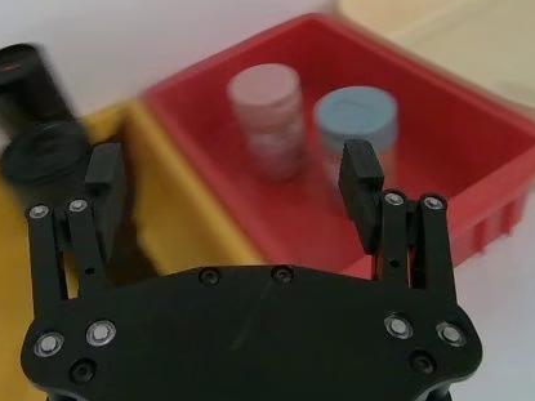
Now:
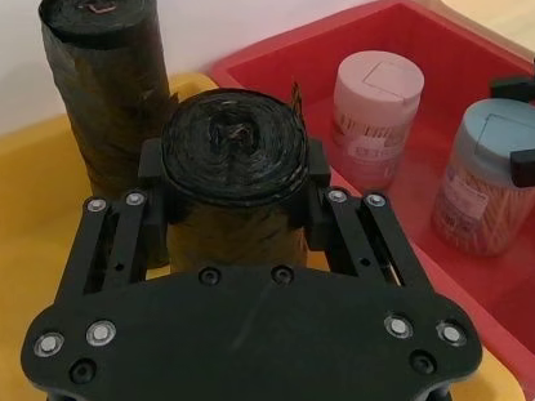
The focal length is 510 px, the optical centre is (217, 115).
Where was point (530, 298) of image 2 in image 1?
hidden
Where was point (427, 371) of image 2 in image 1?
on the gripper
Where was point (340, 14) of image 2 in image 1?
[258, 36]
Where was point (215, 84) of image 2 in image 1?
[148, 106]
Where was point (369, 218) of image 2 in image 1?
on the gripper
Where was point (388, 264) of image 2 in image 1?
on the gripper
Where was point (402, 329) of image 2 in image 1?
on the gripper
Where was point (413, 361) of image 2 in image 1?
on the gripper
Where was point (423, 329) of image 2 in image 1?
on the gripper
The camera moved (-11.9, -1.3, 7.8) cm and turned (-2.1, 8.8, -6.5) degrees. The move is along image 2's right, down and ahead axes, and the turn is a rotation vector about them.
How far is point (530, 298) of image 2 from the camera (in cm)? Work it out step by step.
Same point in image 1: hidden, so can't triangulate
Depth by eye ≈ 28.0 cm
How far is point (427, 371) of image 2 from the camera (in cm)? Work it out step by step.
Same point in image 1: it moves with the camera, so can't triangulate
Depth by eye ≈ 9.3 cm
